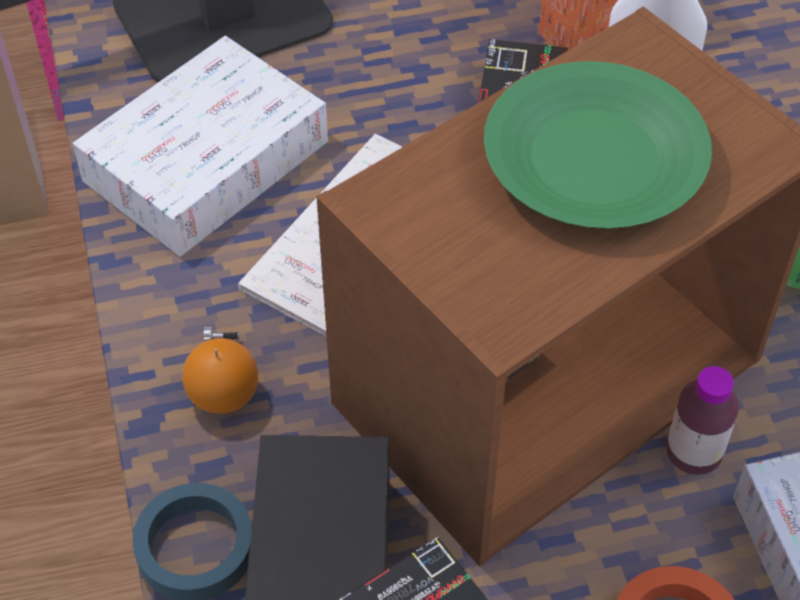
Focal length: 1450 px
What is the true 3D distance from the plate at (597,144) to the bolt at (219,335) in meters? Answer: 0.43
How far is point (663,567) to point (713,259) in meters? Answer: 0.30
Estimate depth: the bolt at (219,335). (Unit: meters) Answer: 1.38
